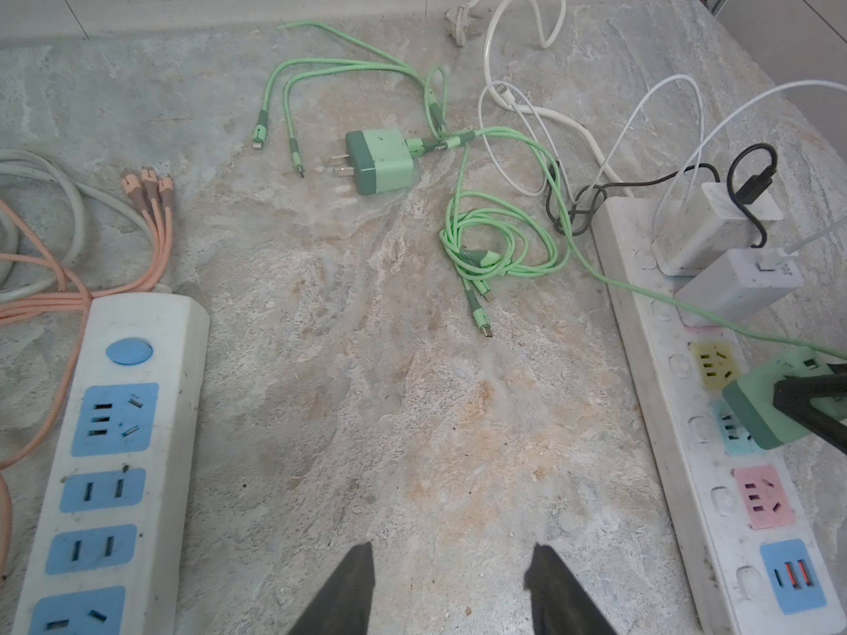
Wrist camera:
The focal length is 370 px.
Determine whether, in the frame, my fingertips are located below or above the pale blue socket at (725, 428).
The fingertips appear below the pale blue socket at (725, 428) in the frame.

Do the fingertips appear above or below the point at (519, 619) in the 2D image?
In the 2D image, the fingertips are above the point at (519, 619).

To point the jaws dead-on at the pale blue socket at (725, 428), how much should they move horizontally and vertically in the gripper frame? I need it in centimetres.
Aligning the claw with the pale blue socket at (725, 428) in the end effector's frame takes 19.0 centimetres to the right and 7.1 centimetres down.

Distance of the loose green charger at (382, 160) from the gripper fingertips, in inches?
Something like 10.8 inches.

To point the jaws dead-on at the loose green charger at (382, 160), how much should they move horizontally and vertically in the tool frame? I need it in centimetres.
Move the gripper 5.1 centimetres to the left and 8.2 centimetres up.

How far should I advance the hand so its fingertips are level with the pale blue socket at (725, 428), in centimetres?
Roughly 14.1 centimetres.

